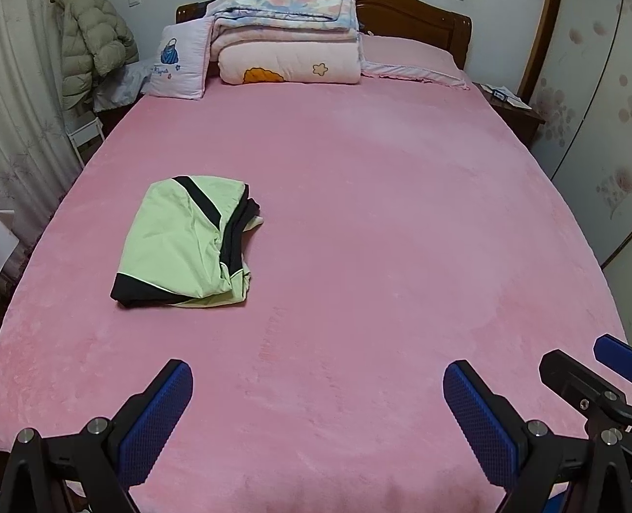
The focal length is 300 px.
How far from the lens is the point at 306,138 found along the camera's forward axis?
2.842ft

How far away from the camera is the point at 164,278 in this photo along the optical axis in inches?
19.49

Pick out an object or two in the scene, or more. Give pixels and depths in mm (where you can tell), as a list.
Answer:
- nightstand (525, 119): 1399 mm
- small cushion (179, 62): 1005 mm
- puffer jacket (92, 45)
- pink bed (364, 220): 654 mm
- pink pillow (409, 62): 1277 mm

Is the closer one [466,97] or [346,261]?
[346,261]

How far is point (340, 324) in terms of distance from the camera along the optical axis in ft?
1.627

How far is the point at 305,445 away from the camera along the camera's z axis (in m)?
0.369

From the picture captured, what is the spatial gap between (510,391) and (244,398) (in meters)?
0.460

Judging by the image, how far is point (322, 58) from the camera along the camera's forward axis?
109.1 cm

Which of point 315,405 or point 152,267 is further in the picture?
point 152,267

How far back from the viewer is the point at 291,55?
108.1 cm

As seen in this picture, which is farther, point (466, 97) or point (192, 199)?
point (466, 97)

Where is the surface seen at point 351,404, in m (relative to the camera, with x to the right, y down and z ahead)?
(0.054, 0.224, 0.412)

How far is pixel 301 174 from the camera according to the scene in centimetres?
74.8

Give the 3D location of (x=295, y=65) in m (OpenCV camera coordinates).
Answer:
(-0.086, -0.841, 1.114)

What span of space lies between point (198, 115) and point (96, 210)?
0.541 metres

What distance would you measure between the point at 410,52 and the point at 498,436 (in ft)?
5.822

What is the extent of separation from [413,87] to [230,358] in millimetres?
1417

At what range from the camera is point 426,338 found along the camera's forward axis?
1.584 feet
